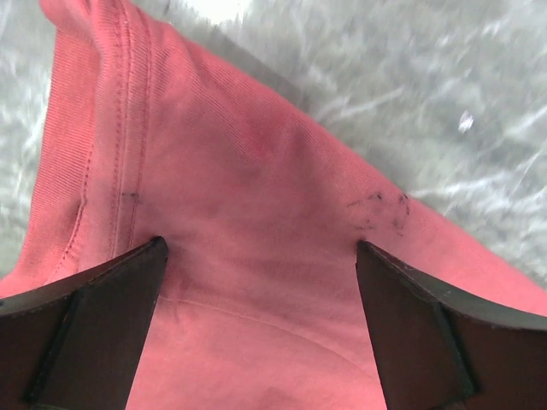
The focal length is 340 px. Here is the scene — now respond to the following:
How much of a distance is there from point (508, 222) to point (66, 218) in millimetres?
207

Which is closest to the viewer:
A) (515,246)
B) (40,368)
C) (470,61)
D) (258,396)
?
(40,368)

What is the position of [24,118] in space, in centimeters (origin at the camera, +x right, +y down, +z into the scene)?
(-9.4, -3.4, 12.6)

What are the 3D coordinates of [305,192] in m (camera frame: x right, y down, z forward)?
(0.014, -0.006, 0.143)

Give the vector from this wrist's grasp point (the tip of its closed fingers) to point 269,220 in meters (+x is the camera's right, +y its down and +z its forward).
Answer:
(0.005, -0.012, -0.003)

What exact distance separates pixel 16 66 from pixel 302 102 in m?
0.105

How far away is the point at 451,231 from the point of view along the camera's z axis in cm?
16.4

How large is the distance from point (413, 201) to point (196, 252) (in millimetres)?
102

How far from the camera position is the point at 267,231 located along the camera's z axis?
0.148 m

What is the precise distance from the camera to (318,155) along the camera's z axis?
0.449ft

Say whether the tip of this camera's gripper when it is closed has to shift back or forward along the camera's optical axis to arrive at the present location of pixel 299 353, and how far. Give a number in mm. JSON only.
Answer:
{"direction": "forward", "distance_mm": 33}

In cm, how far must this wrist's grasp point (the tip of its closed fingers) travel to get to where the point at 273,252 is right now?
0.8

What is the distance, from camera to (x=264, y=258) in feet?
0.502

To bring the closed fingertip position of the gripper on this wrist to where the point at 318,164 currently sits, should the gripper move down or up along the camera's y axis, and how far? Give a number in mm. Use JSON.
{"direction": "up", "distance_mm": 35}

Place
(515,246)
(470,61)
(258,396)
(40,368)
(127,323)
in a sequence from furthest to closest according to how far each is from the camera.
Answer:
(258,396) → (515,246) → (470,61) → (127,323) → (40,368)

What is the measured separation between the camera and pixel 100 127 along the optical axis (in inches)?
4.80

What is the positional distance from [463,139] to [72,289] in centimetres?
15.8

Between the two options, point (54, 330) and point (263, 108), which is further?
point (263, 108)

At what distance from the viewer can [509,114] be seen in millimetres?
144

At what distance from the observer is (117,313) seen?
105 millimetres

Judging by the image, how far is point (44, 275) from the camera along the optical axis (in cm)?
14.4

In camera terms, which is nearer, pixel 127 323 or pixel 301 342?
pixel 127 323

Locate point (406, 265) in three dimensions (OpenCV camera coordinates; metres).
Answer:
(0.045, 0.019, 0.112)

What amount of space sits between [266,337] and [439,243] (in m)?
0.101

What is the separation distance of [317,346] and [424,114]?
129mm

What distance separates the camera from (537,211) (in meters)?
0.167

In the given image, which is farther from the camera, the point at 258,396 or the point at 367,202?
the point at 258,396
